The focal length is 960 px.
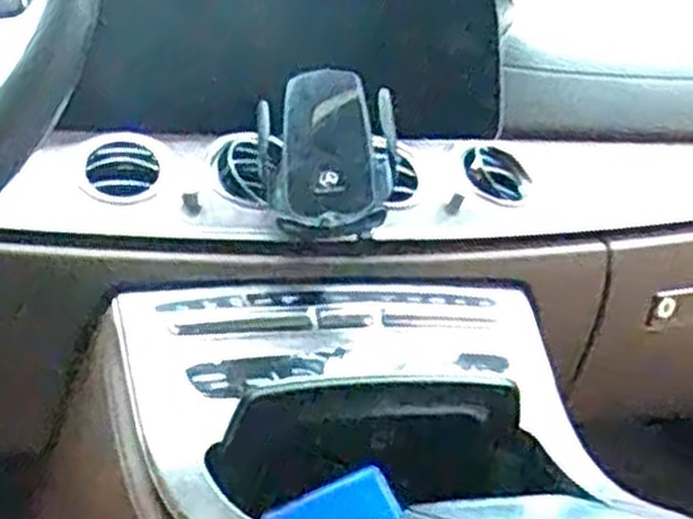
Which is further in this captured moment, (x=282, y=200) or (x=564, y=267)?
(x=564, y=267)

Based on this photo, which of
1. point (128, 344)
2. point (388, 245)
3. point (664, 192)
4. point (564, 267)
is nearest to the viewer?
point (128, 344)

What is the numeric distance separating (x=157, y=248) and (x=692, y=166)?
49.9 cm

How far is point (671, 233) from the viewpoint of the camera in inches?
30.68

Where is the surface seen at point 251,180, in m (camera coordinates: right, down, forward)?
(-0.065, -0.054, 0.659)

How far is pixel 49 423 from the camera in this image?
2.196ft

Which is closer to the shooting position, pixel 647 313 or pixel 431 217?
pixel 431 217

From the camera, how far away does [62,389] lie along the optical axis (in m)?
0.658

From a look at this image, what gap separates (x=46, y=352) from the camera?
0.648 m

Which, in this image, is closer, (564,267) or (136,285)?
(136,285)

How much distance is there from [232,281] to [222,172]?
8.0cm

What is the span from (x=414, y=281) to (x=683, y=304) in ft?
0.871

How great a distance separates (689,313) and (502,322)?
243 millimetres

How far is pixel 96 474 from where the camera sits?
621 millimetres

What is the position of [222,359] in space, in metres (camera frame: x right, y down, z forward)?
(-0.078, 0.063, 0.604)

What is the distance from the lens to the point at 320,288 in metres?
0.648

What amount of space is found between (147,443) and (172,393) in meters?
0.037

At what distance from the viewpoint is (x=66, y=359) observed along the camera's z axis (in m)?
0.648

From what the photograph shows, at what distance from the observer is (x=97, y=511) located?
2.035 ft

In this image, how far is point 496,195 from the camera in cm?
73.7

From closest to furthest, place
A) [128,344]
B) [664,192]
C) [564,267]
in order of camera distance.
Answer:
1. [128,344]
2. [564,267]
3. [664,192]

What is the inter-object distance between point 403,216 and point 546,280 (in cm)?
13.8

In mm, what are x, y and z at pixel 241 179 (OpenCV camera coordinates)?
(-72, -55, 661)
